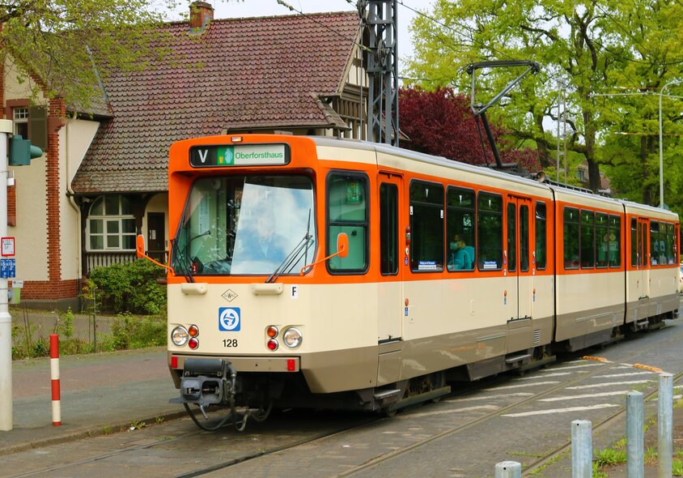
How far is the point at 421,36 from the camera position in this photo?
5494 centimetres

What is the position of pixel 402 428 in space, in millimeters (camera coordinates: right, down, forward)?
(659, 2044, 11494)

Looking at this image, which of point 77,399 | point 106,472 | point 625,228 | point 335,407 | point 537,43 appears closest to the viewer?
point 106,472

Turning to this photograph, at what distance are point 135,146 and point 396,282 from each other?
22.9 metres

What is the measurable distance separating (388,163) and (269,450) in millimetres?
3338

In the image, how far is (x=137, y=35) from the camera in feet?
73.2

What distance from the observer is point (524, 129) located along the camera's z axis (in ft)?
151

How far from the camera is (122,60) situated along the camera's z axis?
2263 cm

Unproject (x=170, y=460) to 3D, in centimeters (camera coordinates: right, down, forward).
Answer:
(-155, 201, 982)

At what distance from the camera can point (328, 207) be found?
10.8 meters

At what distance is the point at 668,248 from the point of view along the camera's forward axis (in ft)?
88.3

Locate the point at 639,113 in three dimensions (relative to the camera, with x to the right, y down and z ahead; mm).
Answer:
(12743, -5382, 45138)

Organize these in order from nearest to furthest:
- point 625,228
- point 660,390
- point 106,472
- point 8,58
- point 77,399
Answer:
1. point 660,390
2. point 106,472
3. point 77,399
4. point 625,228
5. point 8,58

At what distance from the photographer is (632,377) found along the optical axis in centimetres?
1595

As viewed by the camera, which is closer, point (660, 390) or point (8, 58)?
point (660, 390)

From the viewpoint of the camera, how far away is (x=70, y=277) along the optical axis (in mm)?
32799

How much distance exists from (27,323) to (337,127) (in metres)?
13.4

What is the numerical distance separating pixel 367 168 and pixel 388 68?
958 cm

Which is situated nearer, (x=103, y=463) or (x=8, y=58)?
(x=103, y=463)

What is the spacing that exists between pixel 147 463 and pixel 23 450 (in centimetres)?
155

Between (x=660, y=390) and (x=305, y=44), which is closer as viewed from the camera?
(x=660, y=390)

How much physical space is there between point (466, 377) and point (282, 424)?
2993 mm

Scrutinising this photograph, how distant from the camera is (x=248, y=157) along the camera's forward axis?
11.0 metres
